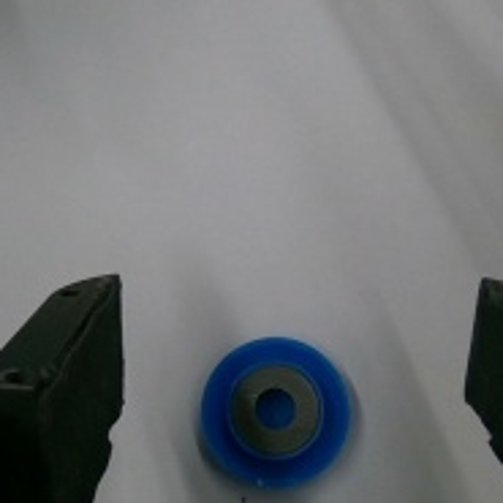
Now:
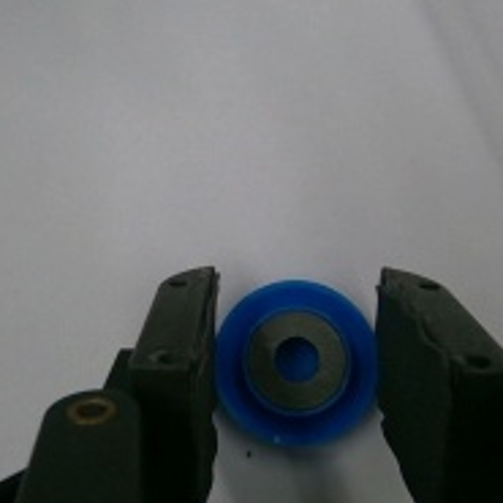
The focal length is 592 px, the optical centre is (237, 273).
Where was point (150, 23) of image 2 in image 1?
[132, 113]
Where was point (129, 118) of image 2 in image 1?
[116, 200]
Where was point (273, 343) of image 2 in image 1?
[253, 395]
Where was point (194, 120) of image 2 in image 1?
[175, 198]
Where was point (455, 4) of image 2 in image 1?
[404, 74]
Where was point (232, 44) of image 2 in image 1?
[205, 127]
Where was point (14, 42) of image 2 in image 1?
[13, 139]
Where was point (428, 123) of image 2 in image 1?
[385, 185]
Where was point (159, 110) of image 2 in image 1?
[143, 191]
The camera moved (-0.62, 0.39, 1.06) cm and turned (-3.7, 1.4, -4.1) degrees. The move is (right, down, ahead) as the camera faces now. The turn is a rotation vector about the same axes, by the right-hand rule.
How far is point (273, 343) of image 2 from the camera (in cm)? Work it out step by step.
In image 1: (253, 395)
Lens distortion: small
With the camera's turn undone = (253, 395) rotated by (3.7, -1.4, 4.1) degrees = (231, 356)
Parallax in x = 231 − 273 = -42 px
Pixels from centre = 231 − 237 = -6 px
Depth = (focal length × move right − pixels from centre × move ahead) ÷ parallax = (592 × (-0.62) − (-6) × 1.06) ÷ (-42) = (-367.04 − (-6.36)) ÷ (-42) = -360.68 ÷ (-42) = 8.6 cm
